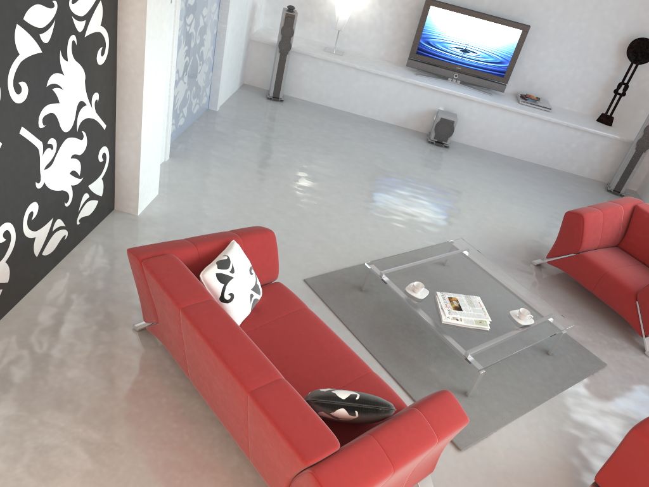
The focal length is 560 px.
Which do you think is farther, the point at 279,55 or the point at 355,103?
the point at 355,103

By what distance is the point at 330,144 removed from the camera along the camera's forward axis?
260 inches

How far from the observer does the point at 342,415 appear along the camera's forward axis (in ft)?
8.21

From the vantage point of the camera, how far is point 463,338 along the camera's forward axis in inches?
146

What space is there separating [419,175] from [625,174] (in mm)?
2825

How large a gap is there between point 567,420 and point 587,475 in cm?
41

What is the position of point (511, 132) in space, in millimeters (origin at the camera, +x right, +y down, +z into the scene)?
(2475, -1462, 7428)

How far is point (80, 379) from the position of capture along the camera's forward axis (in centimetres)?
314

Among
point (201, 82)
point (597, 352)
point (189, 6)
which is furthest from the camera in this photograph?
point (201, 82)

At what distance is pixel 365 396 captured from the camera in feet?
8.32

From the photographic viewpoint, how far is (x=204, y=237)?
3316 mm

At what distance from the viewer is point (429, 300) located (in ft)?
13.0

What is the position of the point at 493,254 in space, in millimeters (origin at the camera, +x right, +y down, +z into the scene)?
(1594, 105, 5304)

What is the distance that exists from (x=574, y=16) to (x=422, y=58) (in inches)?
76.7

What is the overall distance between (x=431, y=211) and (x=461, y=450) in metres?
2.92

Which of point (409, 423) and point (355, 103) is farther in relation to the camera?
point (355, 103)

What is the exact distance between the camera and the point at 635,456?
292 cm

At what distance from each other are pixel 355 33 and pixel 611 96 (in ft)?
11.6

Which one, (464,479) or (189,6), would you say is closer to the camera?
(464,479)

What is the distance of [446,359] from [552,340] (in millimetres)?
1042

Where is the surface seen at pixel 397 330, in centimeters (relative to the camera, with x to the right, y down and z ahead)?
(53, 63, 408)

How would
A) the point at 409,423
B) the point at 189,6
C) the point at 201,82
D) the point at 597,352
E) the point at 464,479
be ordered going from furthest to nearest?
1. the point at 201,82
2. the point at 189,6
3. the point at 597,352
4. the point at 464,479
5. the point at 409,423

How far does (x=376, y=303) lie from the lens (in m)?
4.28
